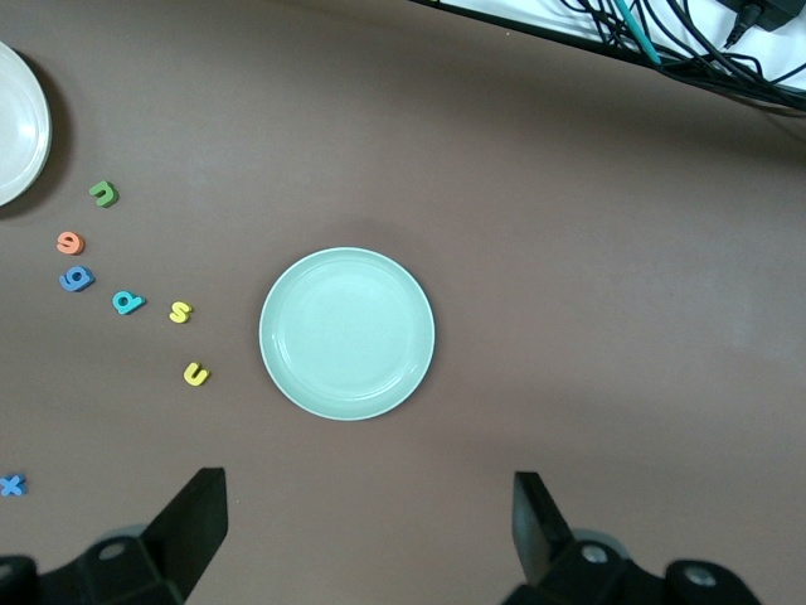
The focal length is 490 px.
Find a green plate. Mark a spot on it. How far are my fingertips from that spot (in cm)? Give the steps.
Where the fingertips would meet: at (373, 482), depth ≈ 16.4 cm
Green plate: at (345, 318), depth ≈ 57.1 cm
Ahead = object depth − fingertip depth = 57.1 − 16.4 = 40.7 cm
Right of the fingertips ≈ -6.0 cm
Down from the fingertips ≈ -4.4 cm
Total distance = √(ahead² + right² + down²) = √(40.7² + (-6.0)² + (-4.4)²) = 41.4 cm
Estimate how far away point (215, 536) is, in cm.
14.2
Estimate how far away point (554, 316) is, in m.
0.577
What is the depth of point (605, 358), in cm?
58.1
